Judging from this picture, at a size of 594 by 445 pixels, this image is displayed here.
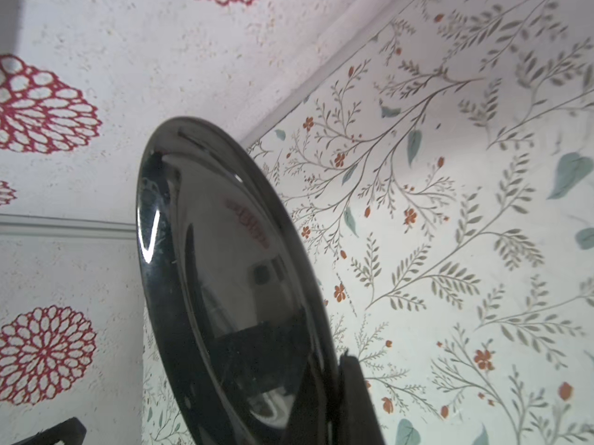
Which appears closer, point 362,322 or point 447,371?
point 447,371

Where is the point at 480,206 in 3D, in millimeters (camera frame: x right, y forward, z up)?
(140, 222, 11)

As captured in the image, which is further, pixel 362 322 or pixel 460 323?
pixel 362 322

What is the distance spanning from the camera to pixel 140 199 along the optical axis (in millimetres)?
172

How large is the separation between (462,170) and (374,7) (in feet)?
0.704

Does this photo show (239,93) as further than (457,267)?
Yes

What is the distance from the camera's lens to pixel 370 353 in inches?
11.50

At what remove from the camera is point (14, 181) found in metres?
0.596

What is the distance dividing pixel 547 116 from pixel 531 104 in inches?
0.54

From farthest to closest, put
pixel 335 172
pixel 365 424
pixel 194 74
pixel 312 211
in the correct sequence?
pixel 194 74, pixel 312 211, pixel 335 172, pixel 365 424

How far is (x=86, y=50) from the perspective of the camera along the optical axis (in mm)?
365

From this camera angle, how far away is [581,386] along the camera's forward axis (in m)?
0.174

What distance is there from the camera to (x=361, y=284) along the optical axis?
30.5cm

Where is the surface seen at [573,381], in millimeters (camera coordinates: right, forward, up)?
(167, 177, -90)

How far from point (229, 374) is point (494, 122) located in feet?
0.770

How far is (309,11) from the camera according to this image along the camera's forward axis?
0.340m

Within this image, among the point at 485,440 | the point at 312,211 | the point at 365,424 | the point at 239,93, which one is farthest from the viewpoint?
the point at 239,93

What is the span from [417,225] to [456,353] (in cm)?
9.7

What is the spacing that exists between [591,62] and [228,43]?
353 mm

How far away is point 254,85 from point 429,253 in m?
0.328

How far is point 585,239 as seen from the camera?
17.3 cm

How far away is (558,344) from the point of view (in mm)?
183

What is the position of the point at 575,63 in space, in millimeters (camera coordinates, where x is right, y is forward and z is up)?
(184, 178, 98)
